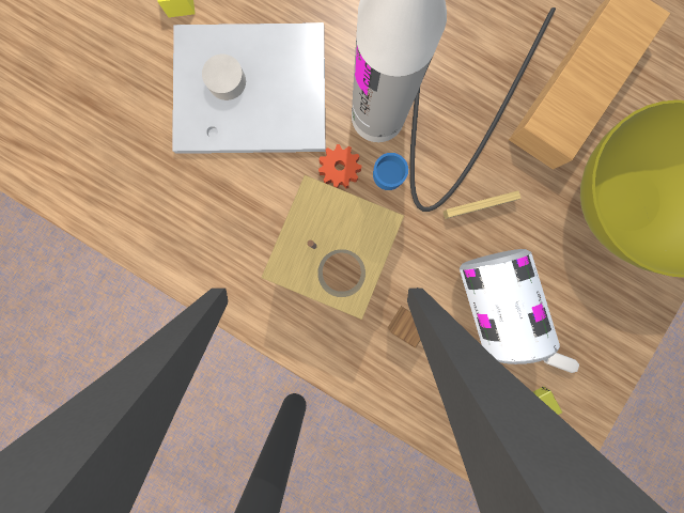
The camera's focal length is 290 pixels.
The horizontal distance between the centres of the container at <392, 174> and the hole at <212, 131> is 228 mm.
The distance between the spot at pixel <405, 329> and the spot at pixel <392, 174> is 190 mm.
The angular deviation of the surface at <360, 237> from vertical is 90°.
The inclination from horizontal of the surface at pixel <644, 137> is 45°.
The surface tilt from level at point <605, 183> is 4°.
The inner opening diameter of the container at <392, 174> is 35 mm.
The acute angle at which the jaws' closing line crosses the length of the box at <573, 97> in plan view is 56°.
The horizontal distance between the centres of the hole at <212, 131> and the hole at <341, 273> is 239 mm.
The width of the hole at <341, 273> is 49 mm.
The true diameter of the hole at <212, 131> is 14 mm.
